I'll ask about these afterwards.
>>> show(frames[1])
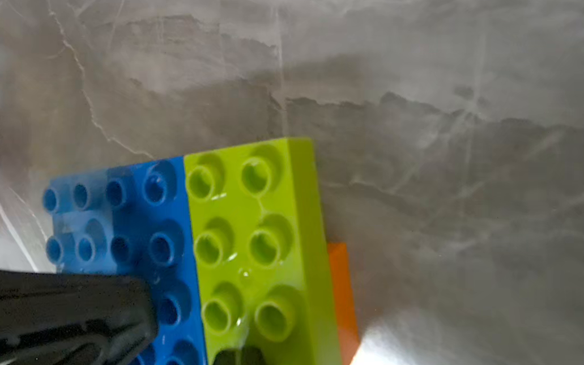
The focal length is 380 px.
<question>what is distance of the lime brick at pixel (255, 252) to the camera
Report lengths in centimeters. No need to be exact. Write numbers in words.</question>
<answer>nine centimetres</answer>
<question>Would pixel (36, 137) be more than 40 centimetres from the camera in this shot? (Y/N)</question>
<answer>N</answer>
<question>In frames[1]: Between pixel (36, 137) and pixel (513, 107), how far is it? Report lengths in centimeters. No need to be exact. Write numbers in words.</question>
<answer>twenty-one centimetres</answer>
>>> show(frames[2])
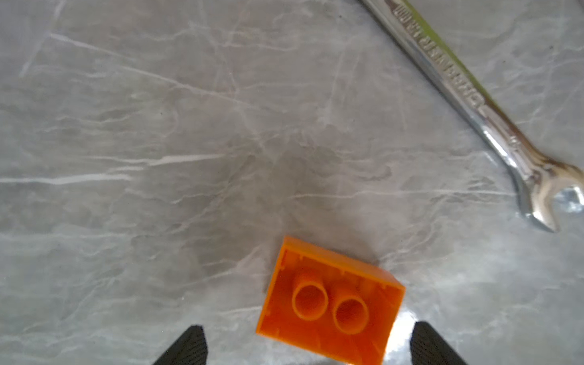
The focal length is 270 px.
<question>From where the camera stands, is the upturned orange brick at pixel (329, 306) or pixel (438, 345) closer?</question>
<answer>pixel (438, 345)</answer>
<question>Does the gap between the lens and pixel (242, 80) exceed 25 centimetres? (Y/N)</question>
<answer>N</answer>
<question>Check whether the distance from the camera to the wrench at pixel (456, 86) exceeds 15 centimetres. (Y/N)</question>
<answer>N</answer>
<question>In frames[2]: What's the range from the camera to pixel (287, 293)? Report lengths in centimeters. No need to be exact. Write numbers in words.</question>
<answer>ten centimetres</answer>
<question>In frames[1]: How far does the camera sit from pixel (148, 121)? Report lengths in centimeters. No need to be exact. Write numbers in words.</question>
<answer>sixteen centimetres</answer>
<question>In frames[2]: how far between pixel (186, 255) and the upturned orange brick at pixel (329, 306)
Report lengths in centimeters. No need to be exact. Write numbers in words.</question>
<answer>seven centimetres</answer>
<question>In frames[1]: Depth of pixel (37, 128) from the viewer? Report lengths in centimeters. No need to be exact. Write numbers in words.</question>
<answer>eighteen centimetres</answer>
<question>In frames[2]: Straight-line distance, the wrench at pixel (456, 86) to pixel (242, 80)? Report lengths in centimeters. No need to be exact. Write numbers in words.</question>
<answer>nine centimetres</answer>
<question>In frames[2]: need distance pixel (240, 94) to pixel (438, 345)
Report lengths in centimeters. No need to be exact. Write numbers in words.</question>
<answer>twelve centimetres</answer>
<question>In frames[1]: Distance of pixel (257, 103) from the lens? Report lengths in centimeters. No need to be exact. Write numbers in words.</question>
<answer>fourteen centimetres</answer>
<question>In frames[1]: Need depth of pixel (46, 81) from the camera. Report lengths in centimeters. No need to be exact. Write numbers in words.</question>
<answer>eighteen centimetres</answer>
